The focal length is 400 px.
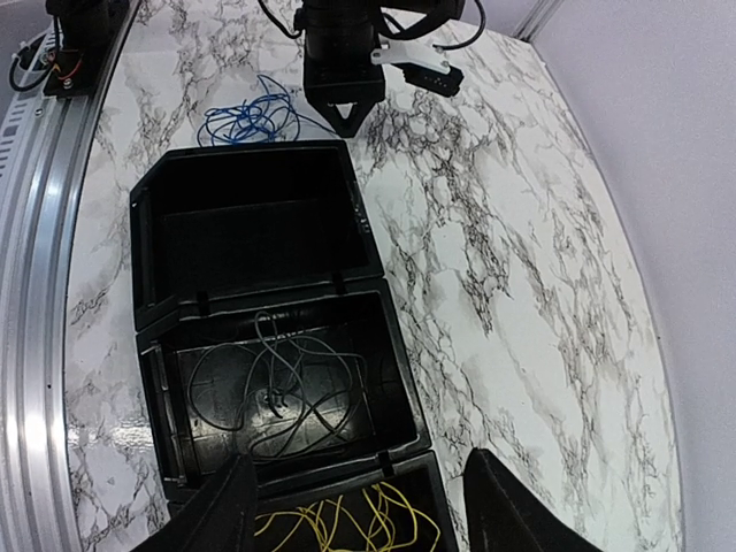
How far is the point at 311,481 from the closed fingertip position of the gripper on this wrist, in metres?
0.139

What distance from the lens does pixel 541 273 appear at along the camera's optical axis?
0.427 meters

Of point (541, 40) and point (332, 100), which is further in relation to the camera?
point (541, 40)

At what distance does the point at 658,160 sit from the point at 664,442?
1.357 feet

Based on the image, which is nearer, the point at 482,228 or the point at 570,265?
the point at 482,228

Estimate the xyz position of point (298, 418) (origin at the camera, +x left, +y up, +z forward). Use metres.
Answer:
(0.047, -0.113, 0.292)

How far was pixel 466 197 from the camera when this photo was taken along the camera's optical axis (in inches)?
17.02

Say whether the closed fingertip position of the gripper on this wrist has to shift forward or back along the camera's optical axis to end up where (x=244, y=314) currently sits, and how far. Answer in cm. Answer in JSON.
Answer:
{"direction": "forward", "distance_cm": 14.8}

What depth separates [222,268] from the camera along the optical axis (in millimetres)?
317

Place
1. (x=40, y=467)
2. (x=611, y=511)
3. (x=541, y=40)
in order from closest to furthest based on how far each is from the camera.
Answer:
(x=40, y=467) → (x=611, y=511) → (x=541, y=40)

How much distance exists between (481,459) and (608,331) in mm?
449

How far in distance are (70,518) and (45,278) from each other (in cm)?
19.9

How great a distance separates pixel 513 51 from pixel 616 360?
559mm

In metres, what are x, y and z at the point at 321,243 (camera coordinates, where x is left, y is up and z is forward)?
(0.033, 0.026, 0.352)

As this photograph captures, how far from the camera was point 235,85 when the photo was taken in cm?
39.8

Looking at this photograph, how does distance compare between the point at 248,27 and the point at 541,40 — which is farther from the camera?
the point at 541,40

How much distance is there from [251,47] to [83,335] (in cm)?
38.0

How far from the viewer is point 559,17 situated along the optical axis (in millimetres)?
606

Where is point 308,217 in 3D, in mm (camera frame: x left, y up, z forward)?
(46, 50, 356)

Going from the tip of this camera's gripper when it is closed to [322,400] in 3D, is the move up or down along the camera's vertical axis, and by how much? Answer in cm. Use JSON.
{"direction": "down", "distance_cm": 4.9}

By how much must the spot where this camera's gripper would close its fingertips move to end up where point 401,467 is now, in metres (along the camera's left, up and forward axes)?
(-0.026, -0.070, 0.134)

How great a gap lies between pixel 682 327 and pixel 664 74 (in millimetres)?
385

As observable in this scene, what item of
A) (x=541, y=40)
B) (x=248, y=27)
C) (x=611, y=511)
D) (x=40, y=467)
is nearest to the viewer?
(x=40, y=467)

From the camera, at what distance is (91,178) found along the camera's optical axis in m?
0.309

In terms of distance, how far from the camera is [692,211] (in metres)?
0.421

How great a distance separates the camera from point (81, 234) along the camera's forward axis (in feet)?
0.950

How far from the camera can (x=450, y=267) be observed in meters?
0.390
